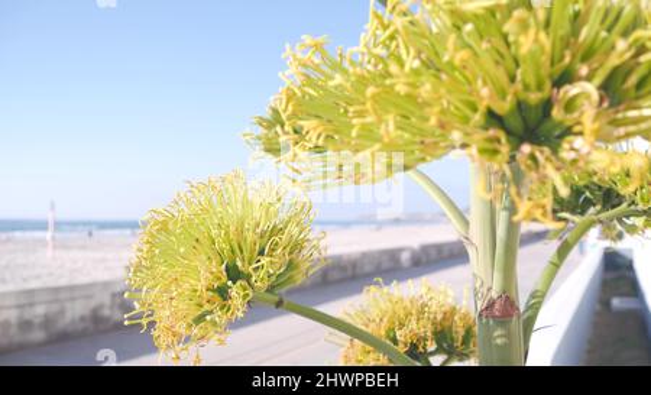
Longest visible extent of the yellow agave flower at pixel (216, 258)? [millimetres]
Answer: Around 260 millimetres.
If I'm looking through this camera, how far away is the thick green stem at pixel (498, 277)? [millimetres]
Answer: Around 1089 millimetres.
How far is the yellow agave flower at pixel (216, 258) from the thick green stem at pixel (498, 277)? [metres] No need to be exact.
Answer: Around 0.33 metres.
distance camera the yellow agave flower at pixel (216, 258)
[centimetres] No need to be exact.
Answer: Around 113 centimetres.
